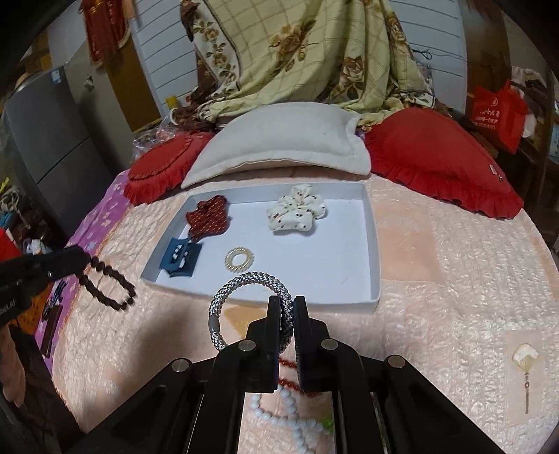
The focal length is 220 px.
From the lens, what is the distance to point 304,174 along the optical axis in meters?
0.42

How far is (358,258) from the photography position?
270 mm

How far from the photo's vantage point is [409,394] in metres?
0.05

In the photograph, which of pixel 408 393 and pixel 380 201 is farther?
pixel 380 201

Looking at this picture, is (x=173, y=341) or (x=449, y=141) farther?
(x=449, y=141)

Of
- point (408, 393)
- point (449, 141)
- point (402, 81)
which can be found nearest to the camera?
point (408, 393)

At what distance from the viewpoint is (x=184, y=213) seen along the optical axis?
0.39 meters

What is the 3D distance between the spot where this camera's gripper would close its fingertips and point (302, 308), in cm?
2.3

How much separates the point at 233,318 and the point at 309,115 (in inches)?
16.37

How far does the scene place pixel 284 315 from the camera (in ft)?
0.38

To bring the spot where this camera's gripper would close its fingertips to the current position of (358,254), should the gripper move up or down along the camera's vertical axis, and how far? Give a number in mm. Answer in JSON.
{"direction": "up", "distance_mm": 28}

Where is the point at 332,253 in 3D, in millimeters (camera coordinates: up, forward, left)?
(-8, 282, -69)

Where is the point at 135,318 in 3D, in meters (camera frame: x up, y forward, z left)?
(-0.112, 0.273, 0.231)

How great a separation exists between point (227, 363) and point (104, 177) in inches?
72.06

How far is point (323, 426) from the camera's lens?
151 millimetres

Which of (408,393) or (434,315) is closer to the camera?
(408,393)

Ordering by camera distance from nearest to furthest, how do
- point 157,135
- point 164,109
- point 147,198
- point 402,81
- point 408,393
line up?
1. point 408,393
2. point 147,198
3. point 402,81
4. point 157,135
5. point 164,109

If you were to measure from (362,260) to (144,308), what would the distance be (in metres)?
0.33

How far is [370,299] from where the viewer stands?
0.23 m

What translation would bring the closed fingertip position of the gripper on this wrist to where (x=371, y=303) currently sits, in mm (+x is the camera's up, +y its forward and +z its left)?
(-19, 68, -89)

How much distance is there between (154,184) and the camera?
0.47 meters

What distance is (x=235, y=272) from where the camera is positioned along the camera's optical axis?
0.957 ft

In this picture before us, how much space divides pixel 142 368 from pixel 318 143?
18.25 inches

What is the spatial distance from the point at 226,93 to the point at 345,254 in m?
0.94

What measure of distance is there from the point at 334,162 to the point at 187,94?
111.2cm

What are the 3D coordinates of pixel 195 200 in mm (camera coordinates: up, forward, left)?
(98, 415, 178)

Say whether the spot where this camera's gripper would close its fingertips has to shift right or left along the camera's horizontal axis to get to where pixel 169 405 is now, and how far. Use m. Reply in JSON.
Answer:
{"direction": "left", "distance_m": 0.035}
